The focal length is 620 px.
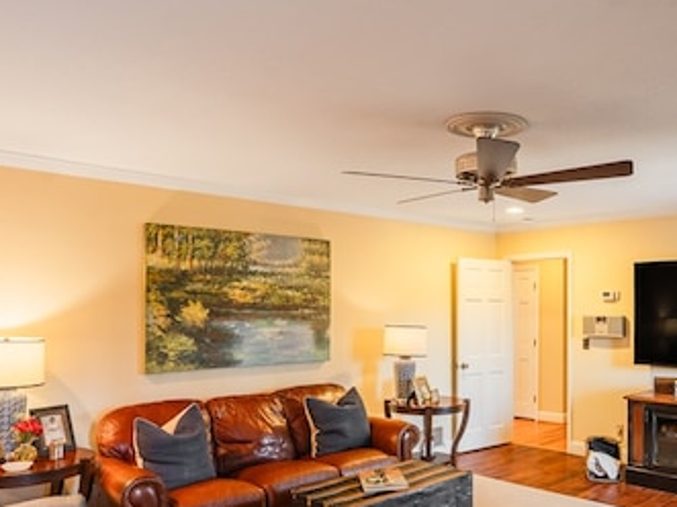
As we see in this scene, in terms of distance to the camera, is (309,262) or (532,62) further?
(309,262)

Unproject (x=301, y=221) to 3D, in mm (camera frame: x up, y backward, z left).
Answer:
(253, -5510, 269)

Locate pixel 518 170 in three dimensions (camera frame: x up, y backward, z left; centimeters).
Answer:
(55, -408, -121)

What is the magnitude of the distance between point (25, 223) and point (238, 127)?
1774mm

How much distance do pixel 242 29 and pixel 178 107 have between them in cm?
98

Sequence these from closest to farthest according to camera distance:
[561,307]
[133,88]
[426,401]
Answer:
[133,88]
[426,401]
[561,307]

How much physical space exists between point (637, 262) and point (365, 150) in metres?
3.26

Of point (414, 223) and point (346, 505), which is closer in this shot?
point (346, 505)

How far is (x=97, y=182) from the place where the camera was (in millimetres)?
4685

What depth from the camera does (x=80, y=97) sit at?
3165mm

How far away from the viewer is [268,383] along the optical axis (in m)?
5.21

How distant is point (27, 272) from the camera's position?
14.5 ft

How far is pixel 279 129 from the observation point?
347cm

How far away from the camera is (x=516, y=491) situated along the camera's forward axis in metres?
4.83

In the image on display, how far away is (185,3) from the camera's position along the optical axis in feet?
7.09

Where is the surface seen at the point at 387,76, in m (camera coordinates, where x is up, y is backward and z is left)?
(0.71, -2.62, -0.22)

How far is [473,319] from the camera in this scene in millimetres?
6411

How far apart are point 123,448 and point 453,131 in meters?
2.81

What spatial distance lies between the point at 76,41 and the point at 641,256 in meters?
4.89

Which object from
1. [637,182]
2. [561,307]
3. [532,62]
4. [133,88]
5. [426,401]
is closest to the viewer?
[532,62]

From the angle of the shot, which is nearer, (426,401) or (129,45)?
(129,45)

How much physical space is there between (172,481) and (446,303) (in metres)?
3.45

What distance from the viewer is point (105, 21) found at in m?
2.34
